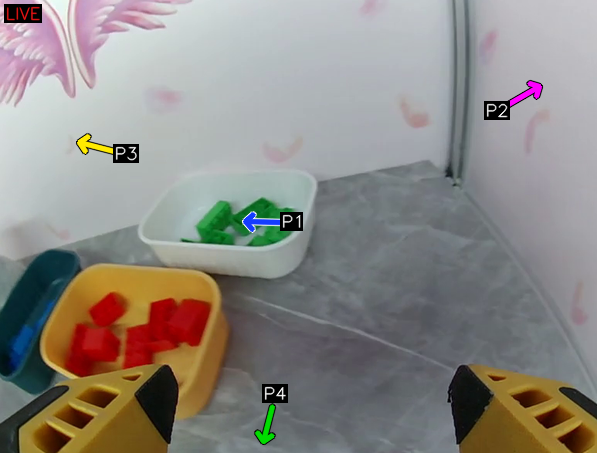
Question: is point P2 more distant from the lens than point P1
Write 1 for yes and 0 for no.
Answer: 0

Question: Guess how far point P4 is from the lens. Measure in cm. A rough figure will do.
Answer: ~25 cm

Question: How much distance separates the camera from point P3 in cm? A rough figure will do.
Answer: ~44 cm

